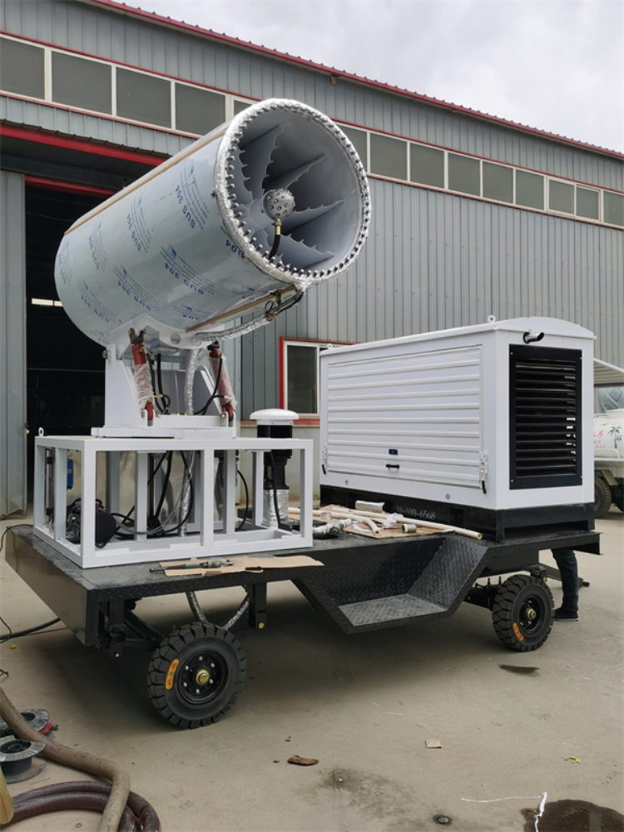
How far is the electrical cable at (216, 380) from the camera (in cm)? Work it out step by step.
Endpoints: (220, 354), (199, 415)
Physical size ≈ 40.4 cm
Size in pixels = √((220 − 199)² + (415 − 354)²) = 65 px
Focal length ≈ 700 px
Depth = focal length × physical size ÷ size in pixels = 700 × 40.4 ÷ 65 = 435.1 cm
